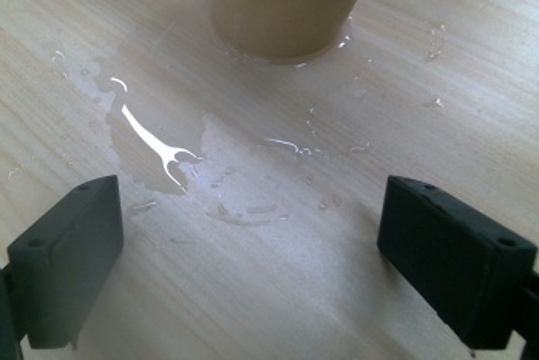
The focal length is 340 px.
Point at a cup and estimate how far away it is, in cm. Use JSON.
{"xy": [280, 23], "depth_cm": 11.5}
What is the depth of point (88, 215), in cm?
7.1
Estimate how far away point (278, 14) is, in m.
0.11
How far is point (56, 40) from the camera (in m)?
0.14
